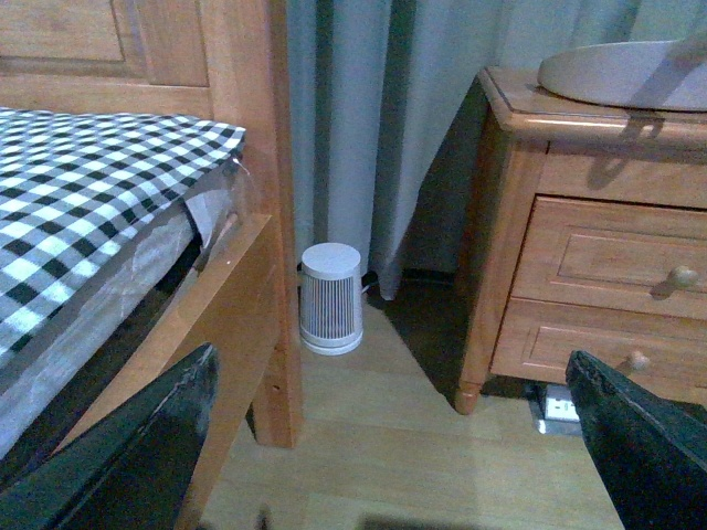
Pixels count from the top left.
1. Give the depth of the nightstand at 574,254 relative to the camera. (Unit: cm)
Its depth is about 53.7 cm.
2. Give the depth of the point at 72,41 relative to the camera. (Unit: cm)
Its depth is about 40.3 cm.
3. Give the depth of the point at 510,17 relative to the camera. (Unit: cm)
Its depth is about 73.5 cm.
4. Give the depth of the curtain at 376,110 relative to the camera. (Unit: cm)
Its depth is about 80.0 cm.
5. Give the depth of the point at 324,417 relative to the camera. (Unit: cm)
Its depth is about 76.3 cm.
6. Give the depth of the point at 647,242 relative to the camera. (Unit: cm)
Its depth is about 50.8 cm.
